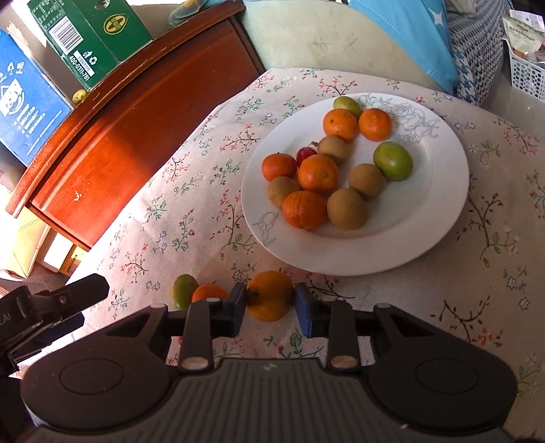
Input: I need the actual distance from the point at [179, 159] to the point at [424, 335], not the on-screen one.
Output: 0.367 metres
Input: Distance from camera: which is greater, the point at [300, 262] or the point at [179, 159]?
Output: the point at [179, 159]
Input: Let me check the distance from the point at [300, 262] to the point at [360, 162].
Output: 0.104 metres
